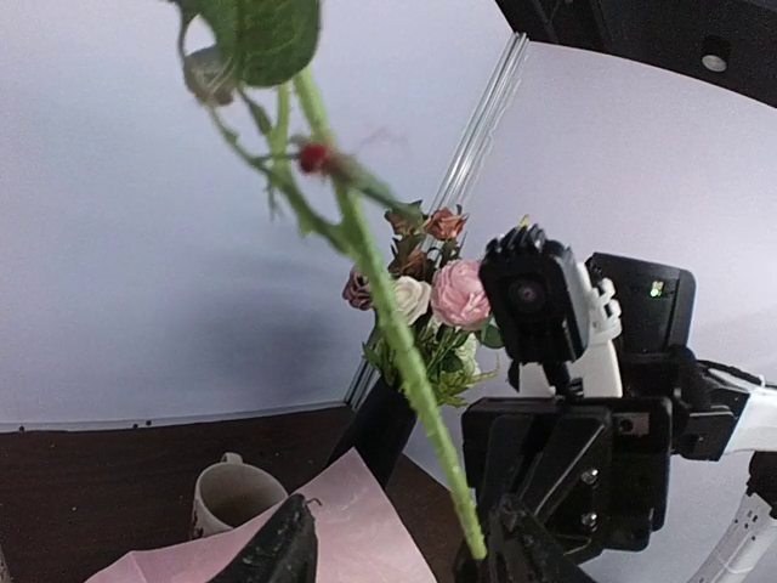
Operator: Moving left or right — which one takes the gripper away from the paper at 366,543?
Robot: right
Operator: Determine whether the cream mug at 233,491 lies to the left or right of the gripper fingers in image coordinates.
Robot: left
